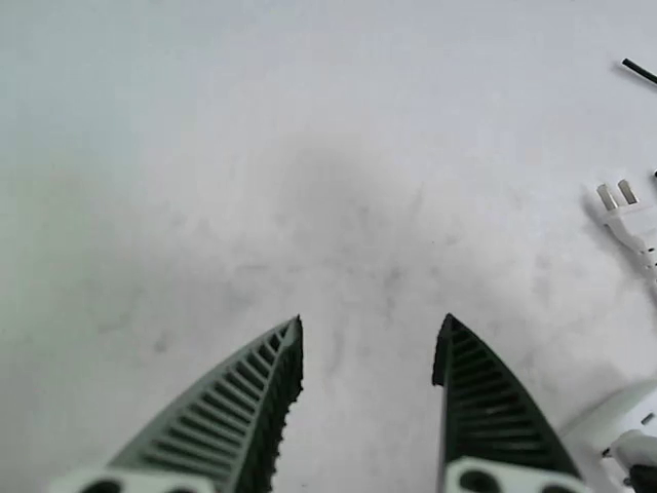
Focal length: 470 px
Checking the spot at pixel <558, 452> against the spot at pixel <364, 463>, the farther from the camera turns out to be the spot at pixel <364, 463>.
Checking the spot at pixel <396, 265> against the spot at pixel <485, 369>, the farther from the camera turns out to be the spot at pixel <396, 265>.
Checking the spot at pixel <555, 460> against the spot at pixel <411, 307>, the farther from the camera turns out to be the spot at pixel <411, 307>.
